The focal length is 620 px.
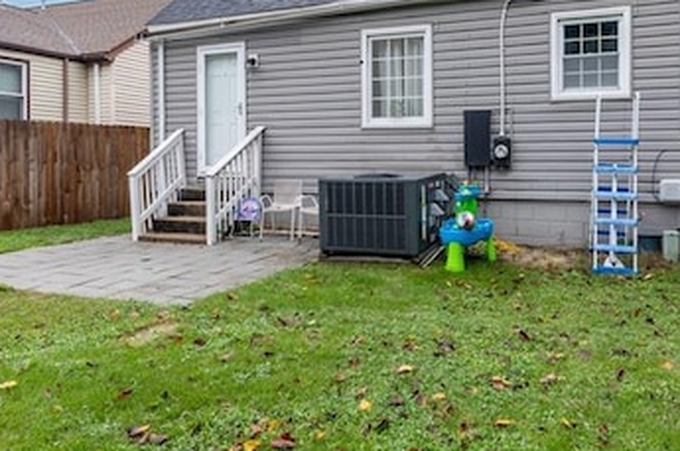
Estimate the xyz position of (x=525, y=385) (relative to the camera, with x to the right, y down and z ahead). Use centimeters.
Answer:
(101, 85, 344)

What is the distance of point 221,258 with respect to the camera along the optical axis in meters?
7.43

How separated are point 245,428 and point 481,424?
110 centimetres

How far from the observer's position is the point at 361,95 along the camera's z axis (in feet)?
28.7

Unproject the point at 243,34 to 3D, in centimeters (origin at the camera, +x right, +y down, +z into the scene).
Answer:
(-150, -302, 956)

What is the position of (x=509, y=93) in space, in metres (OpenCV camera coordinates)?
(2.20, -1.72, 7.80)

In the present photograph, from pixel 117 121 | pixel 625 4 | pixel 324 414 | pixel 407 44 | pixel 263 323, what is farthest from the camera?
pixel 117 121

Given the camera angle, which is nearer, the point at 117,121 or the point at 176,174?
the point at 176,174

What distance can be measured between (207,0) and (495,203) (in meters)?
5.80

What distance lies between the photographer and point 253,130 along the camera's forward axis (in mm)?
9549

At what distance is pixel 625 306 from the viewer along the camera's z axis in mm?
5121

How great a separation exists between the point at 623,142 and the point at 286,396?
192 inches

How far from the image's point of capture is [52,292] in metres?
5.88

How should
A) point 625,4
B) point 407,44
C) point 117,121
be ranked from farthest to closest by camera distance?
point 117,121 > point 407,44 > point 625,4

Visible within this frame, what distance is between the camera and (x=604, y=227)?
7.44 metres

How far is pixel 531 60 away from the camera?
25.1 ft

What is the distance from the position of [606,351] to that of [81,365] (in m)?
3.19

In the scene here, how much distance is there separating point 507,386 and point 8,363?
2.93 meters

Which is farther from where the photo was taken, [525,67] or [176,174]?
[176,174]

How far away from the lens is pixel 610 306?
512 cm

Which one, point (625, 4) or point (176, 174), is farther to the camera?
point (176, 174)

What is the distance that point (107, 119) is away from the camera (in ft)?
52.2

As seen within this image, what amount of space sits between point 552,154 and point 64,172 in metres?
8.66
